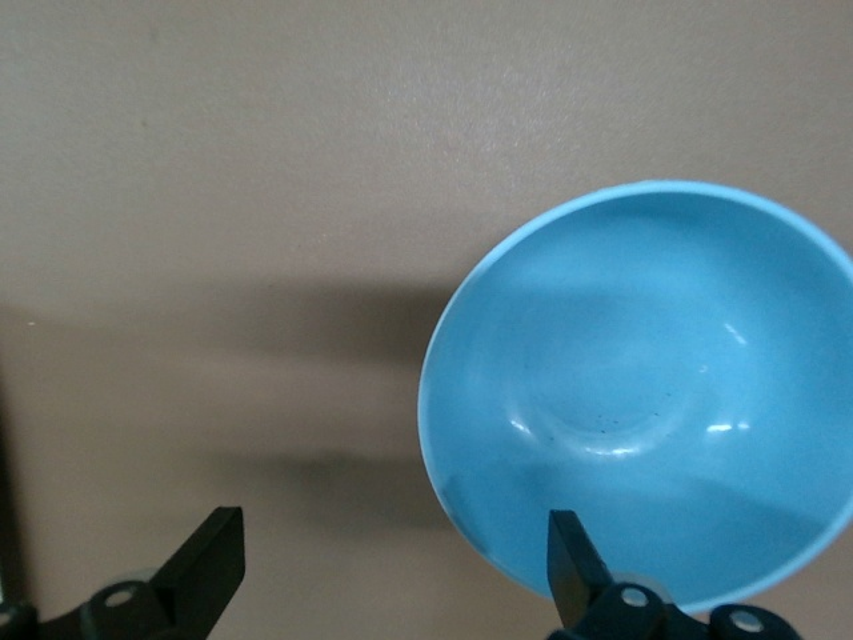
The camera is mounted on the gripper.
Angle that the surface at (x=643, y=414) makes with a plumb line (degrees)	81
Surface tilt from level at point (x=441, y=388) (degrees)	59
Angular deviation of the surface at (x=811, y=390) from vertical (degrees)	33
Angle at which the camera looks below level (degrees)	77
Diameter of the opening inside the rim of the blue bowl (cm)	12.9
